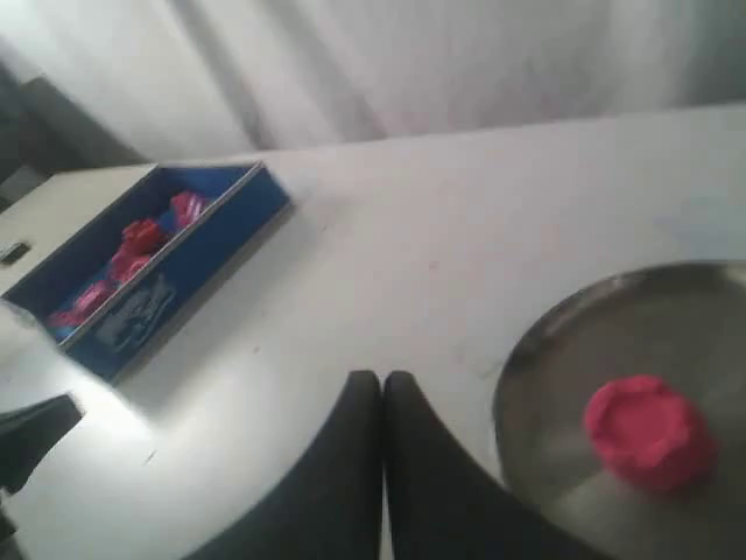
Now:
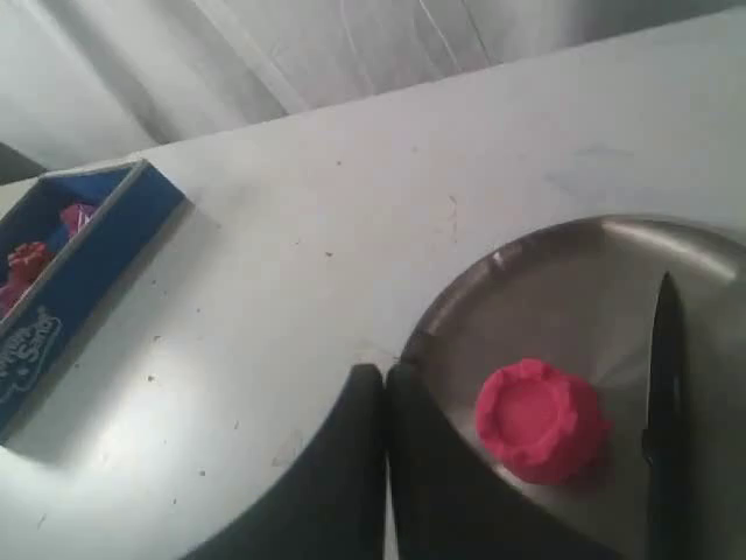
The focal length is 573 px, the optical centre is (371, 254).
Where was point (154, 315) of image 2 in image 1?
[255, 297]
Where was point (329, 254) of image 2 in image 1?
[429, 262]
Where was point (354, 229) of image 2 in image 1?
[455, 242]
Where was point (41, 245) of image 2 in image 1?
[152, 224]
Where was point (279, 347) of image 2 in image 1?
[377, 338]
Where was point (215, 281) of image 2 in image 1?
[315, 274]
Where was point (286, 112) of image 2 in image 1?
[386, 135]
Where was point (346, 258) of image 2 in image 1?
[446, 267]
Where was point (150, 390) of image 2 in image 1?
[251, 361]
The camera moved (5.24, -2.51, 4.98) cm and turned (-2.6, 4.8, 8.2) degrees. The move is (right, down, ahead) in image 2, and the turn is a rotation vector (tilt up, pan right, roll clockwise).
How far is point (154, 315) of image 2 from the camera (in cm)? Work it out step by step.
In image 1: (255, 297)
Lens distortion: small
Without the rotation = (255, 297) rotated by (2.6, -4.8, -8.2) degrees = (210, 291)
Disparity in x = 210 − 154 = 56 px
Pixels from centre = 210 − 371 = -161 px
Depth = (focal length × move right − pixels from centre × move ahead) ÷ disparity = (573 × 5.24 − (-161) × 4.98) ÷ 56 = (3002.52 − (-801.78)) ÷ 56 = 3804.3 ÷ 56 = 67.9 cm
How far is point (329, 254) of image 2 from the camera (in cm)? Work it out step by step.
In image 1: (429, 262)
Lens distortion: small
Without the rotation = (429, 262) rotated by (2.6, -4.8, -8.2) degrees = (380, 231)
Disparity in x = 380 − 329 = 51 px
Pixels from centre = 380 − 371 = 9 px
Depth = (focal length × move right − pixels from centre × move ahead) ÷ disparity = (573 × 5.24 − 9 × 4.98) ÷ 51 = (3002.52 − 44.82) ÷ 51 = 2957.7 ÷ 51 = 58.0 cm
